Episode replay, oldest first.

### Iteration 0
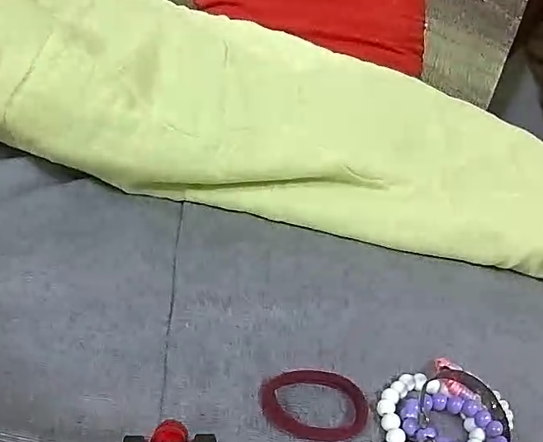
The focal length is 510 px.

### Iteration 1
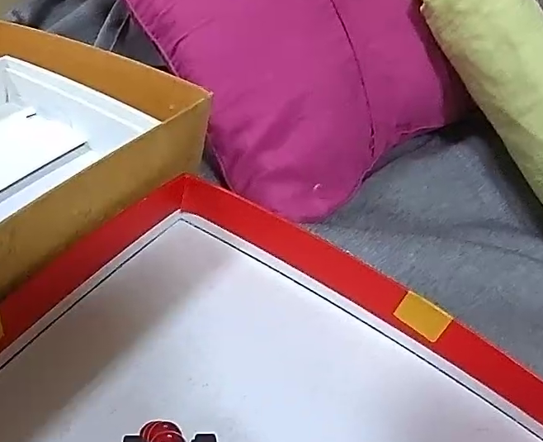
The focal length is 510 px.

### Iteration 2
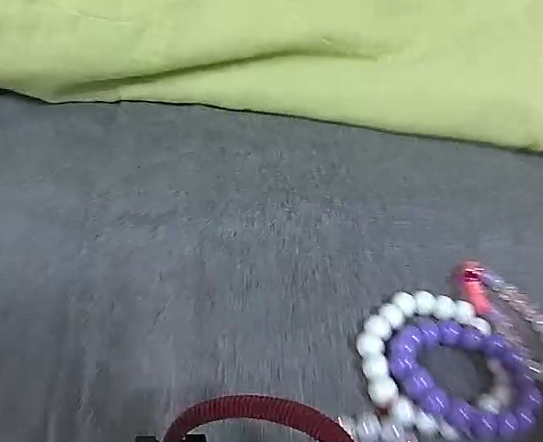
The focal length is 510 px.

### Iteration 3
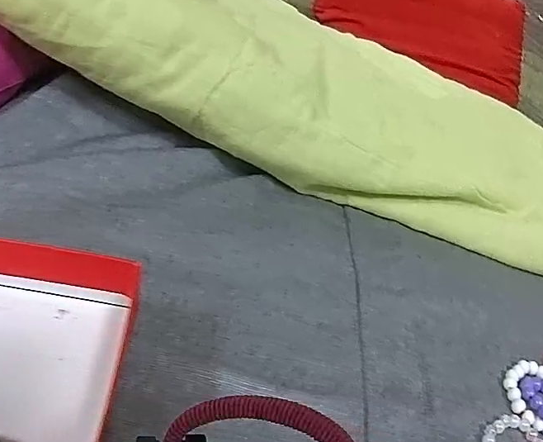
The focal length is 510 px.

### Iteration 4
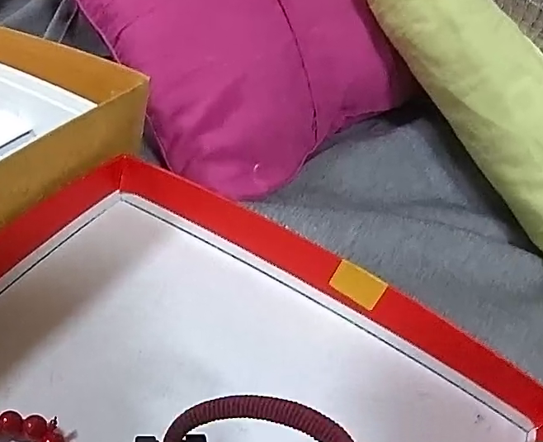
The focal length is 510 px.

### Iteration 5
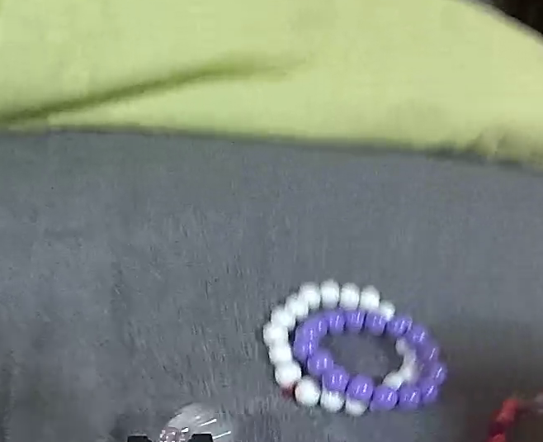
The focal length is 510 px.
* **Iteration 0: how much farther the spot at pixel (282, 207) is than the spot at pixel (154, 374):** 15.4 cm.
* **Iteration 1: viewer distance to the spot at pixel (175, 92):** 26.6 cm.
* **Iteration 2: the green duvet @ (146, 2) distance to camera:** 26.6 cm.
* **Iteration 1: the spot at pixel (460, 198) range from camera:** 39.2 cm.
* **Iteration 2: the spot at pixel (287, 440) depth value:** 14.7 cm.
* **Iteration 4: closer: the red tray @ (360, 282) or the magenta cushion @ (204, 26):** The red tray.
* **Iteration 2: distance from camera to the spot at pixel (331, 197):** 24.4 cm.
